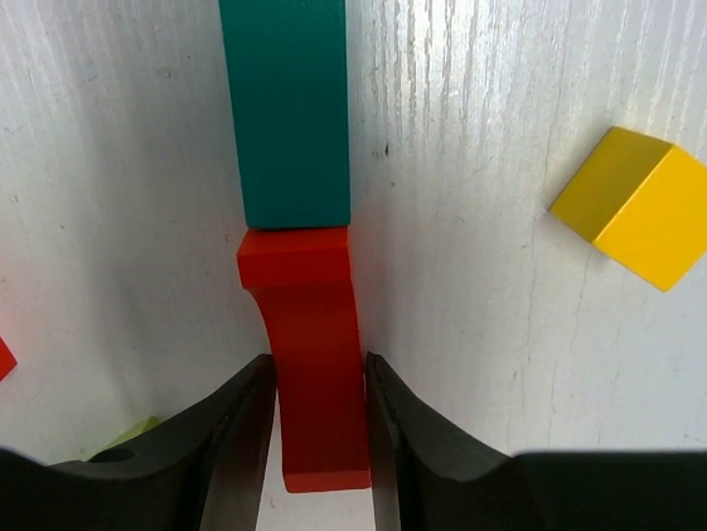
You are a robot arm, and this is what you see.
Which has fewer pixel columns between it and the image's left edge: the yellow cube at (649, 207) or the teal bar? the teal bar
If this photo were flipped top-to-bottom, on which side of centre would the yellow cube at (649, 207) be: right or left? right
